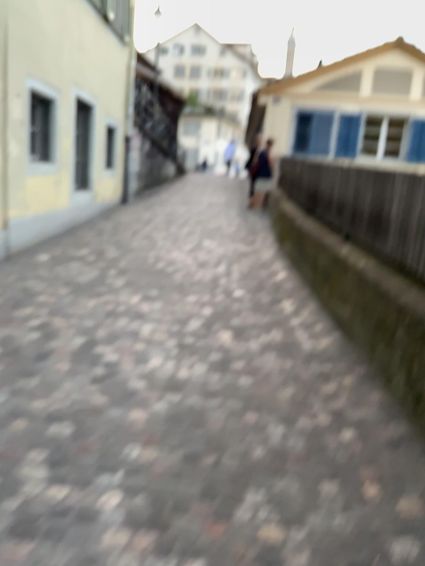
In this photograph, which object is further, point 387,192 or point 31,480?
point 387,192

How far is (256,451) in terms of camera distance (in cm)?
229

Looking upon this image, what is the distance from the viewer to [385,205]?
130 inches

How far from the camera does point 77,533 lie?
1699mm

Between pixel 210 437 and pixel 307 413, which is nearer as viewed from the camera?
pixel 210 437

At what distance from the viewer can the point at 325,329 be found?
3.87 metres

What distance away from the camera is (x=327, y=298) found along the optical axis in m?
4.22

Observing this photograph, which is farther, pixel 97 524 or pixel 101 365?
pixel 101 365

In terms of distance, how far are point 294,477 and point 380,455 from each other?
0.47m

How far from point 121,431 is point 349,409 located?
1268 mm

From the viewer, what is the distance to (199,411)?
101 inches

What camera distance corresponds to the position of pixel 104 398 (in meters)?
2.59

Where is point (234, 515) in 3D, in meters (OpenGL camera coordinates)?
(0.09, -0.93, -1.87)

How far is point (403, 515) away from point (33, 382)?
194cm

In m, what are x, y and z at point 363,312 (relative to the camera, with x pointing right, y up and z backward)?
(1.05, -0.24, -3.32)

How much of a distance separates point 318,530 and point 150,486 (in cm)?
68

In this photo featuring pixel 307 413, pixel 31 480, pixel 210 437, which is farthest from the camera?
pixel 307 413

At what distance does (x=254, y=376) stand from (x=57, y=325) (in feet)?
4.87

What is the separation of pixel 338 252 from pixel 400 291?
107cm

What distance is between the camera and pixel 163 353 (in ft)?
10.6

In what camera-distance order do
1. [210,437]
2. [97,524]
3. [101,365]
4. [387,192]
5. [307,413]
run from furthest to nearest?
[387,192], [101,365], [307,413], [210,437], [97,524]

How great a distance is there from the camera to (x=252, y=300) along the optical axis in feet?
15.0

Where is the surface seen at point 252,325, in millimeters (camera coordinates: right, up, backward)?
(335, -397, -3941)
